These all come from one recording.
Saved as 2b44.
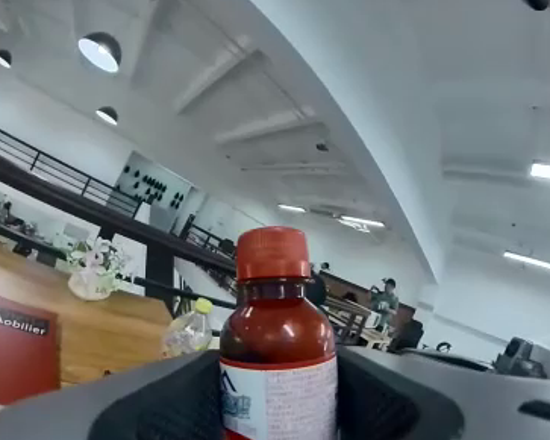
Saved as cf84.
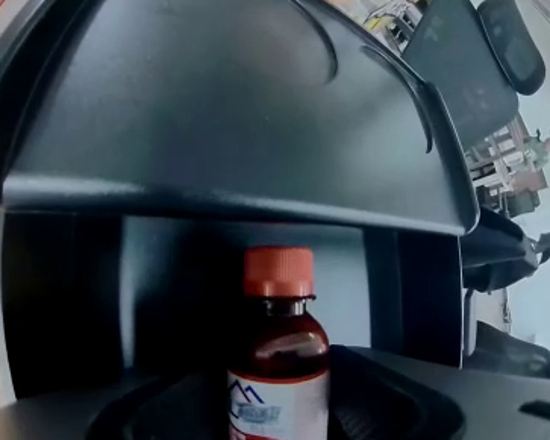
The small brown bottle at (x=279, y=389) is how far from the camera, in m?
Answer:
In camera coordinates, the small brown bottle at (x=279, y=389) has a depth of 0.06m.
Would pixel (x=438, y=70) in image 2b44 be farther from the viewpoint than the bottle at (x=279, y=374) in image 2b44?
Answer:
Yes
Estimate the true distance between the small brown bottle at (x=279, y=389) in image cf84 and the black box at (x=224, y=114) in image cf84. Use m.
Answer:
The real-world distance between the small brown bottle at (x=279, y=389) in image cf84 and the black box at (x=224, y=114) in image cf84 is approximately 0.09m.
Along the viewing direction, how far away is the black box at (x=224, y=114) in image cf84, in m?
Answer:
From where the picture was taken, the black box at (x=224, y=114) in image cf84 is about 0.06m away.
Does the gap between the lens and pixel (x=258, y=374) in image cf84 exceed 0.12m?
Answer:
No
